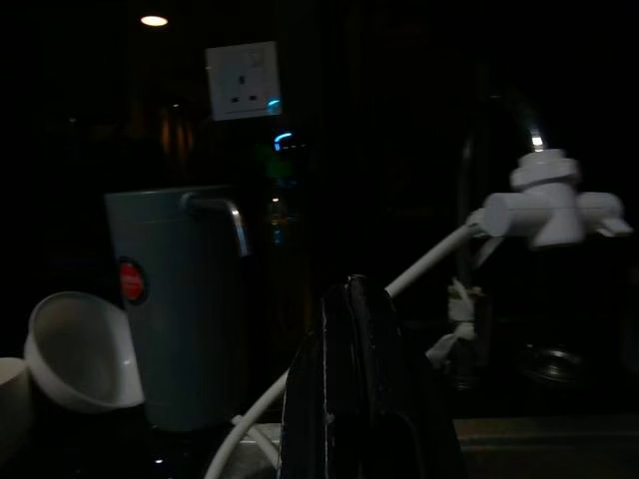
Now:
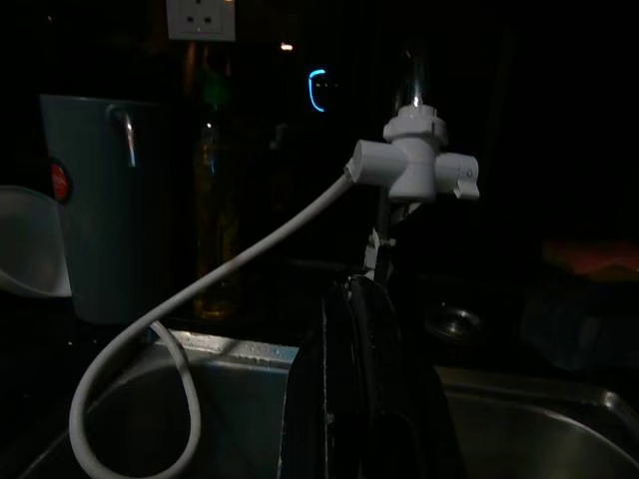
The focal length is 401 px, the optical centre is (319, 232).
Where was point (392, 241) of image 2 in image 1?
[477, 290]
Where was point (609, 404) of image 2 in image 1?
out of view
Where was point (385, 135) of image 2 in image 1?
[515, 184]
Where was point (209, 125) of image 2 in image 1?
[275, 199]
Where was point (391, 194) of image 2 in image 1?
[538, 243]
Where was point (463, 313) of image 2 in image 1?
[559, 353]
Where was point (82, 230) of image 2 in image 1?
[158, 329]
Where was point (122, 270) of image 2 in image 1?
[202, 368]
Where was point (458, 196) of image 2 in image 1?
[610, 234]
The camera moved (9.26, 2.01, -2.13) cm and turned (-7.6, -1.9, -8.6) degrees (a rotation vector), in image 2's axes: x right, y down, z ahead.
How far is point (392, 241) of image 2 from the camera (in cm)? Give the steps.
Match in image 1: (477, 290)
Lens distortion: small
With the camera's turn undone = (477, 290) rotated by (7.6, 1.9, 8.6) degrees = (484, 261)
Shift in x = 484 − 392 = 92 px
Pixels from centre = 484 − 319 = 165 px
Depth = (focal length × move right − pixels from centre × move ahead) ÷ shift = (401 × 9.26 − 165 × (-2.13)) ÷ 92 = (3713.26 − (-351.45)) ÷ 92 = 4064.71 ÷ 92 = 44.2 cm
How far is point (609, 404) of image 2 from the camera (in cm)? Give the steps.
Match in image 1: out of view, so can't triangulate
Depth by eye ≈ 40.6 cm
